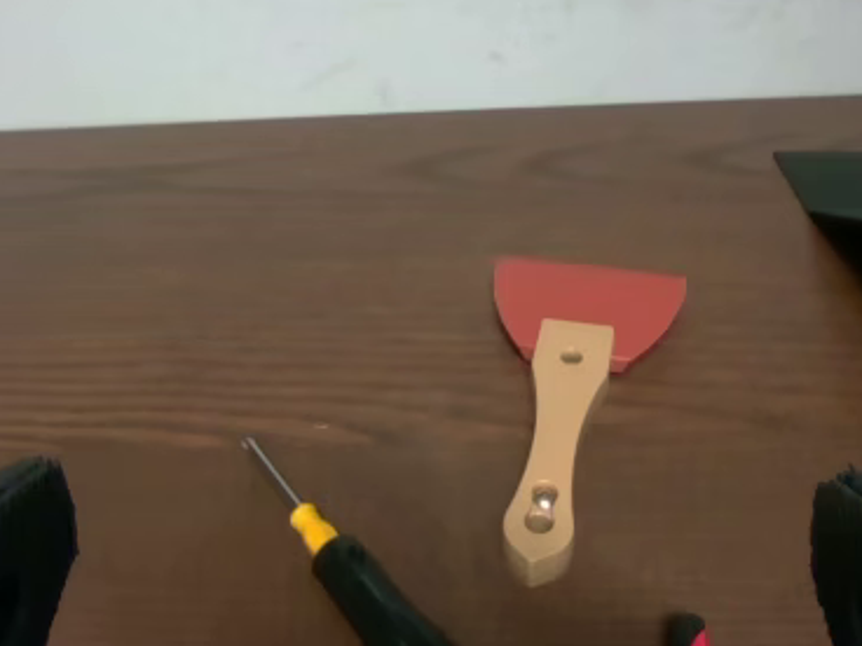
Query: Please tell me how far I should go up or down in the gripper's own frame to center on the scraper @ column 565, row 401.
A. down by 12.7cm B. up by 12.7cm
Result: A
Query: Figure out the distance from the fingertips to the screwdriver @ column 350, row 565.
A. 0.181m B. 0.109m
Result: A
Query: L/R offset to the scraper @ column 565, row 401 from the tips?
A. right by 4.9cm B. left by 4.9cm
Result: A
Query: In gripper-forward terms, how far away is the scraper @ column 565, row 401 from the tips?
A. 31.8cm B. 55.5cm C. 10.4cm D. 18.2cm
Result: D
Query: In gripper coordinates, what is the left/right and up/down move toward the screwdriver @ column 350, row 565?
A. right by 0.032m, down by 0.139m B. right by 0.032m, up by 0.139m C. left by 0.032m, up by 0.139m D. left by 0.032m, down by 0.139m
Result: D
